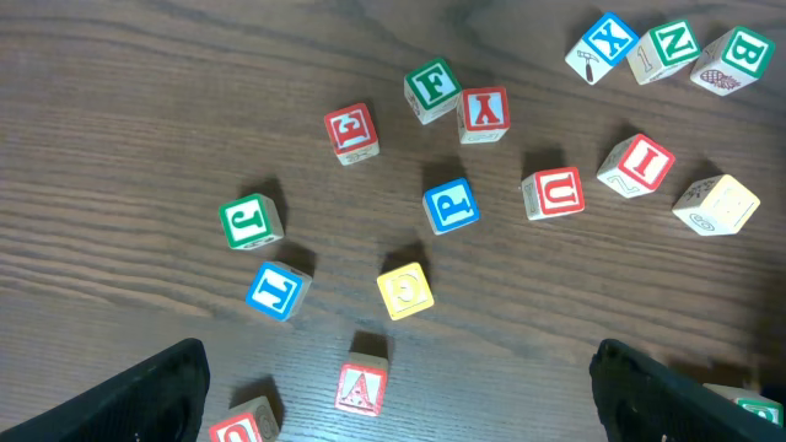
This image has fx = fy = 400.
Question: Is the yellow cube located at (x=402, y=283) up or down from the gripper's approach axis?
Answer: For pointing at the yellow cube located at (x=402, y=283), the required vertical shift in the gripper frame is down.

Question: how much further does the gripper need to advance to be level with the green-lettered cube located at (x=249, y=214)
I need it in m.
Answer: Looks like 0.170 metres.

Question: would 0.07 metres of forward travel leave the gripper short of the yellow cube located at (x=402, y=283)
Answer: yes

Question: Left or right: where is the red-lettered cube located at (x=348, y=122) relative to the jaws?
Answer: Left for the red-lettered cube located at (x=348, y=122).

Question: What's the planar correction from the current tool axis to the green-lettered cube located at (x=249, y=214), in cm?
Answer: Move the gripper 9.7 centimetres left and 4.0 centimetres down.

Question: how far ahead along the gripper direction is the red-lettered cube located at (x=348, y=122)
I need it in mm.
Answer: 203 millimetres in the pointing direction.

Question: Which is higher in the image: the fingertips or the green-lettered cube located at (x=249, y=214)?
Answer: The green-lettered cube located at (x=249, y=214) is higher in the image.

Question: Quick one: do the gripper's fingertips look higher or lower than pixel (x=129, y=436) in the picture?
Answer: In the picture, the gripper's fingertips appear higher than pixel (x=129, y=436).

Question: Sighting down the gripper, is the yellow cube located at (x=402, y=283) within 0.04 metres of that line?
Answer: no

